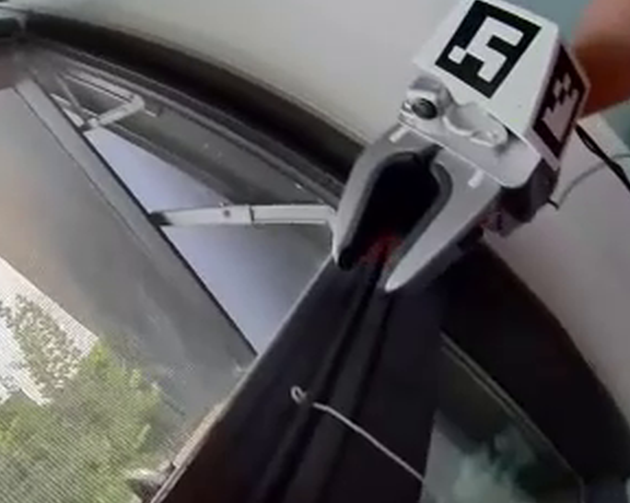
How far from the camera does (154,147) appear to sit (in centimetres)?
53.0

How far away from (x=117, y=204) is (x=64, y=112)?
20.3 centimetres

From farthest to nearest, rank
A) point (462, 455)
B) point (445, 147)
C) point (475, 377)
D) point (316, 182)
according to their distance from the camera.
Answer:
point (462, 455) → point (475, 377) → point (316, 182) → point (445, 147)

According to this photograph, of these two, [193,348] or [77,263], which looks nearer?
[77,263]

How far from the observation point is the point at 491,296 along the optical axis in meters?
0.47

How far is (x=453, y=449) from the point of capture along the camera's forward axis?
0.59 metres

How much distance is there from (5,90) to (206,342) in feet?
2.13

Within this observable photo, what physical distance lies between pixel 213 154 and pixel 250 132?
0.08 meters

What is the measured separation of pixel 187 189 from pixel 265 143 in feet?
0.59

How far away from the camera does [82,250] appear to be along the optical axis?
0.47 metres

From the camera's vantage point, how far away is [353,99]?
462mm

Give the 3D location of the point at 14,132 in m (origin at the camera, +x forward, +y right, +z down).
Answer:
(0.459, -0.505, -0.264)

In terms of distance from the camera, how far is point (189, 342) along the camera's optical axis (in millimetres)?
561

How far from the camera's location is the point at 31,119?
509mm

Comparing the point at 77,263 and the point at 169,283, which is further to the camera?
the point at 169,283

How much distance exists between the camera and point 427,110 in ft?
0.75

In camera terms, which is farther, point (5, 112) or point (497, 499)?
point (497, 499)

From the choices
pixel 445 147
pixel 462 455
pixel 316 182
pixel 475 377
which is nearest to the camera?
pixel 445 147

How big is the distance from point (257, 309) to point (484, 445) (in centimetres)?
52.1

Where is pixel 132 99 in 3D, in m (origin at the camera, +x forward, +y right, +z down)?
(0.479, -0.264, -0.257)

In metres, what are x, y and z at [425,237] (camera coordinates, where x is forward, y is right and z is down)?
(0.219, 0.069, -0.010)

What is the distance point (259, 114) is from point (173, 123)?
0.432ft

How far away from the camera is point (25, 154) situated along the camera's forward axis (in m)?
0.46
